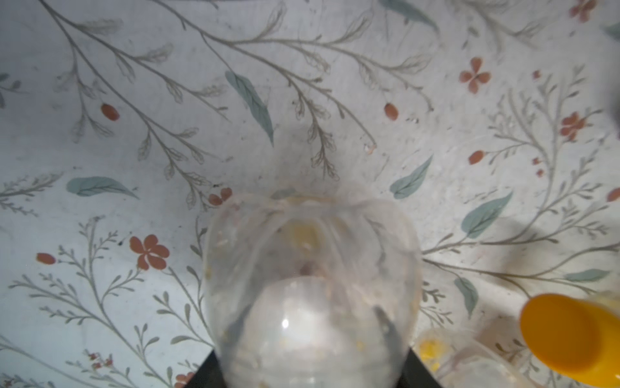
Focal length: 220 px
estimated depth of point (498, 262)	12.2 cm.
point (565, 275) distance from viewpoint	12.6 cm.
point (364, 191) ↔ point (443, 232) distance	4.9 cm.
point (114, 284) distance from lens	11.5 cm.
point (225, 122) distance to camera	10.3 cm.
point (443, 232) camera distance	11.7 cm.
3D distance between point (114, 284) and point (192, 257)	4.4 cm.
depth of point (364, 191)	11.2 cm.
